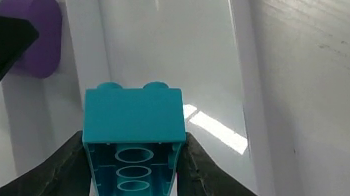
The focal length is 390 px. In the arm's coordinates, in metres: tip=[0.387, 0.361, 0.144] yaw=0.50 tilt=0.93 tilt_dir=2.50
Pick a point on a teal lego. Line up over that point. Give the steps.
Teal lego: pixel (133, 142)
Going straight down, the gripper lands at: (134, 140)
Error right in the image ≈ 0.009 m
Error up in the image ≈ 0.003 m
Image right, in the arm's axes = (cos(yaw), sin(yaw)) = (cos(0.50), sin(0.50)) = (0.878, 0.479)
Image up, in the arm's axes = (-sin(yaw), cos(yaw)) = (-0.479, 0.878)
Move = error right × image right + error up × image up = 0.009 × (0.878, 0.479) + 0.003 × (-0.479, 0.878) = (0.006, 0.007) m
Target = tip + move = (0.387, 0.361) + (0.006, 0.007) = (0.393, 0.368) m
Distance to move = √(0.006² + 0.007²) = 0.009 m
Lined up already (within 0.02 m)? 0.009 < 0.02, so yes
